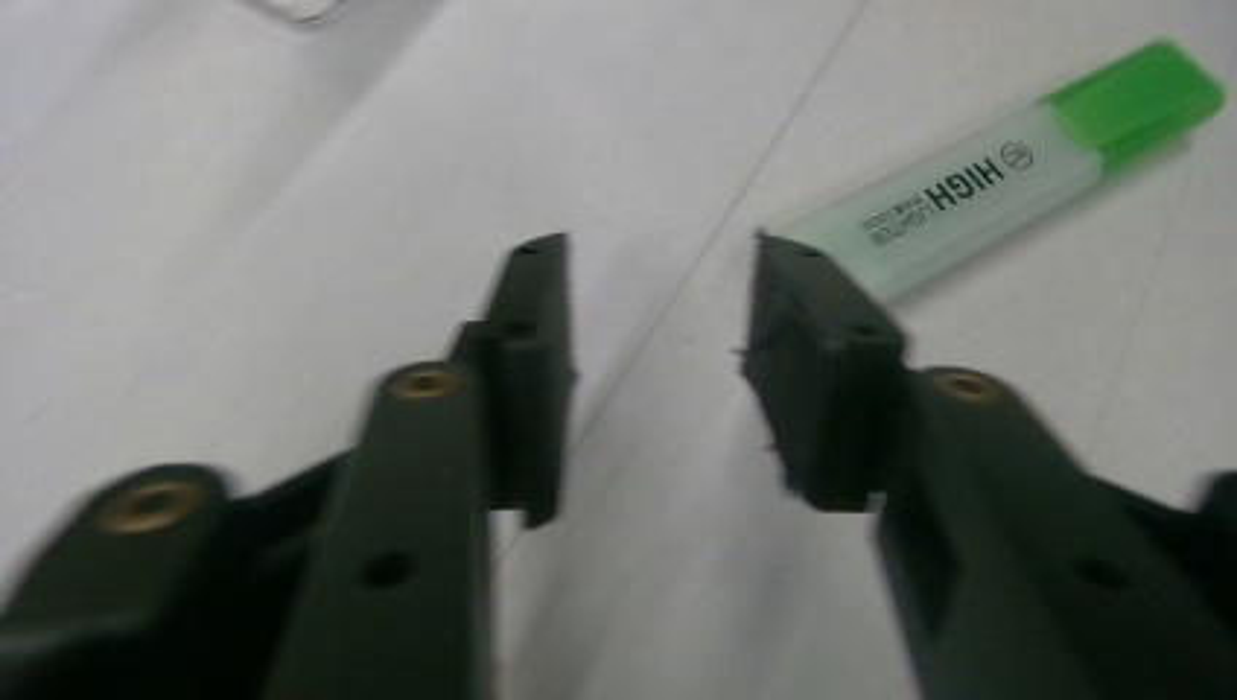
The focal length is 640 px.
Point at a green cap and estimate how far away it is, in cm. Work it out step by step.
Pixel: (1148, 94)
Opposite edges: (1115, 62), (1161, 143)
Apparent span = sqrt((1161 - 1115)**2 + (143 - 62)**2) = 93 px
True span ~ 2.2 cm
Depth = focal length * true span / apparent span = 640 * 2.2 / 93 = 15.1 cm
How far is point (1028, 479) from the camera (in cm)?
6.5
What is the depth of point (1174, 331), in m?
0.143
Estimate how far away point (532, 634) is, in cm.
12.2
